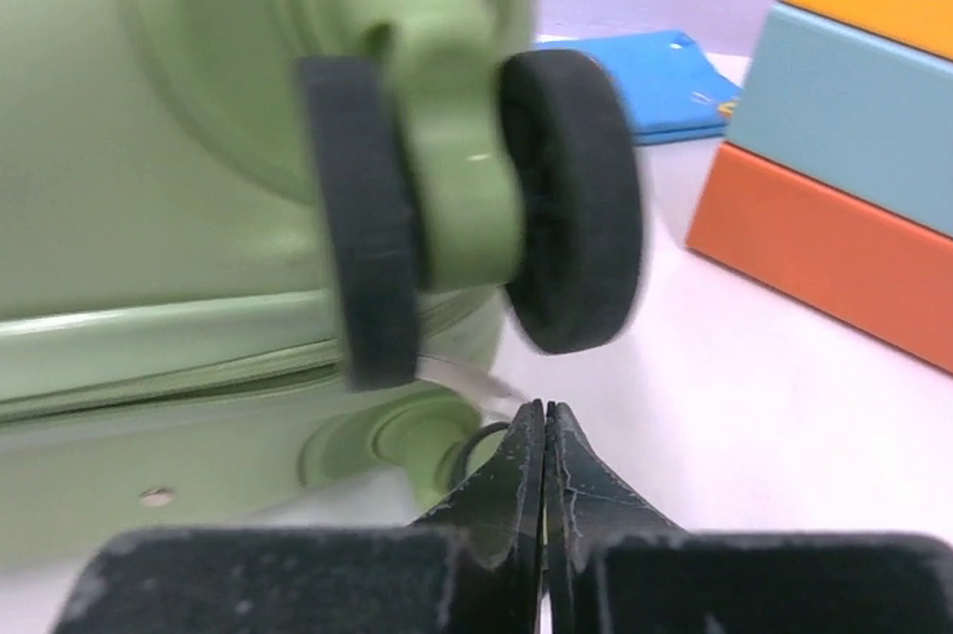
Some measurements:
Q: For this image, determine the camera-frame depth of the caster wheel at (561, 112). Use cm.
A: around 9.4 cm
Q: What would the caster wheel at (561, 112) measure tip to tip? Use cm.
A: around 4.8 cm
